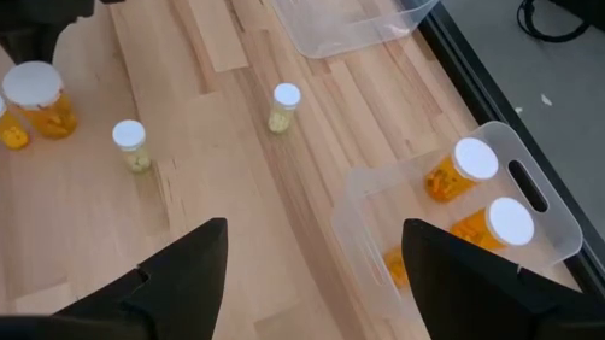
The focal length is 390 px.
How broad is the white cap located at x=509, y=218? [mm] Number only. 45
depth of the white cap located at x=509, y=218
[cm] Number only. 35.5
